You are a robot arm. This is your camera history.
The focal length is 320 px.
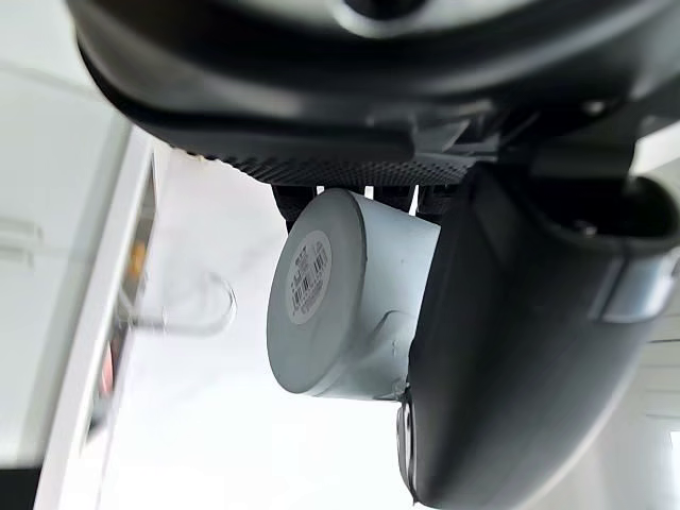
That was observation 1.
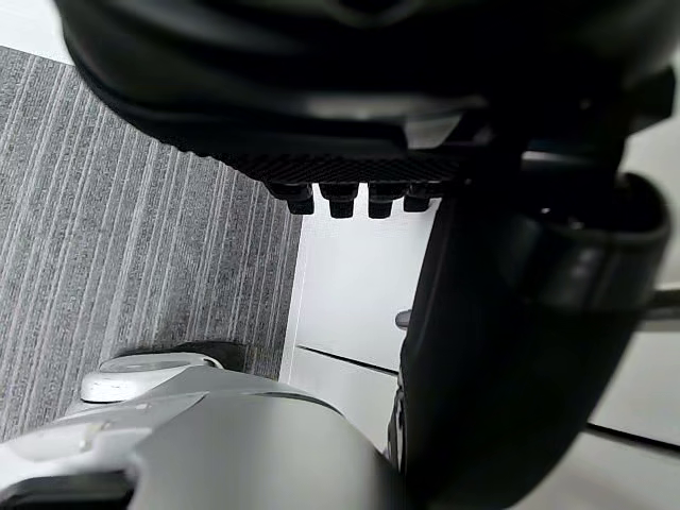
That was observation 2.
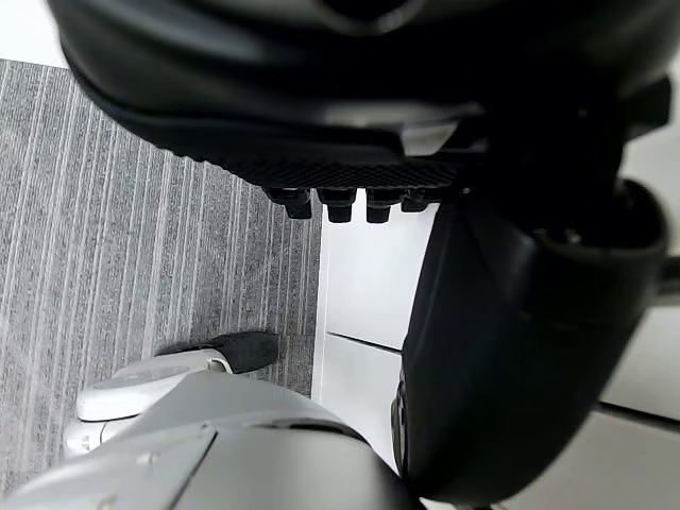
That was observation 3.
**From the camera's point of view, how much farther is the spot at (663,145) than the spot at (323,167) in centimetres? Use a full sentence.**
The additional distance from the camera to the spot at (663,145), beyond the spot at (323,167), is 5.4 cm.

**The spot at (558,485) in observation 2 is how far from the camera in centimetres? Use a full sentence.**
The spot at (558,485) in observation 2 has a depth from the camera of 12.6 cm.

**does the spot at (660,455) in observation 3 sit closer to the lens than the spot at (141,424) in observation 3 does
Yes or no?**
No

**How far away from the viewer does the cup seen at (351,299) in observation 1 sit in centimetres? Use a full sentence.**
The depth of the cup seen at (351,299) in observation 1 is 8.8 cm.

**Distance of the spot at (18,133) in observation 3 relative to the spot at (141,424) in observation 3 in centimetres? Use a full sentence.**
The actual distance between the spot at (141,424) in observation 3 and the spot at (18,133) in observation 3 is close to 69.5 cm.

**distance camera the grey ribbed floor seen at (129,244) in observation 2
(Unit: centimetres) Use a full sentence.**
The estimated depth of the grey ribbed floor seen at (129,244) in observation 2 from the camera is 51.9 cm.

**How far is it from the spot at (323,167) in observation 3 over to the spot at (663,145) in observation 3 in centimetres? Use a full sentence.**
From the spot at (323,167) in observation 3 to the spot at (663,145) in observation 3 it is 13.7 cm.

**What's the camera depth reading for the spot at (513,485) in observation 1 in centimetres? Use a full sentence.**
Judging by eye, the spot at (513,485) in observation 1 is 6.4 cm from the camera.

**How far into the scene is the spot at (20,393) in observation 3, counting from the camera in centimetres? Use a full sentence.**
The depth at the spot at (20,393) in observation 3 is 45.3 cm.

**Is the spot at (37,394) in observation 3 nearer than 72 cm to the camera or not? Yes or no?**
Yes

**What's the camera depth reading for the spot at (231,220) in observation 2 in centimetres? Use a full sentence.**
The distance between the lens and the spot at (231,220) in observation 2 is 58.4 cm.

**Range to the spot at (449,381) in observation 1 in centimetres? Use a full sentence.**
Relative to the camera, the spot at (449,381) in observation 1 sits at a depth of 6.2 cm.

